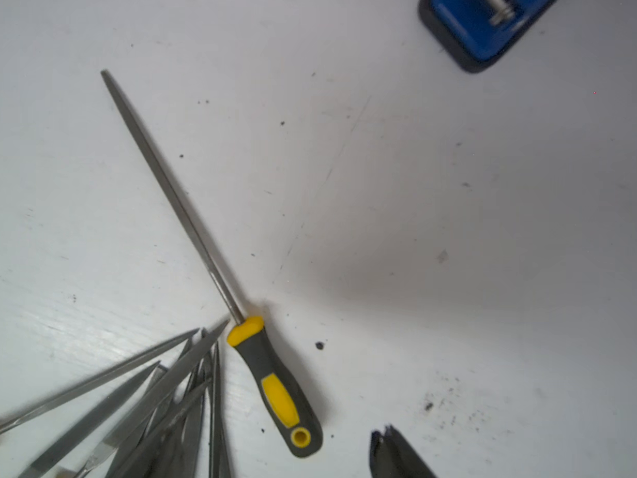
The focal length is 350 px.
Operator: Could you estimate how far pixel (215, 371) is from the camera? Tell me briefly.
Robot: It's roughly 15.2 cm from the lens.
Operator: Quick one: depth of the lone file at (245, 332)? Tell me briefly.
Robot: 14.2 cm from the camera.
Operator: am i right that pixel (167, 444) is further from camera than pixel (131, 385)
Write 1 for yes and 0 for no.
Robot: 0
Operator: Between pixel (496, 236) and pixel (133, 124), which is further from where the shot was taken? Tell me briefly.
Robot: Farther: pixel (496, 236)
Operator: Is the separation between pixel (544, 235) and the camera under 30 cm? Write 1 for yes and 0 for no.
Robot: 1
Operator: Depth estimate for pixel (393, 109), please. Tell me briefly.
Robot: Somewhere near 15.0 cm.
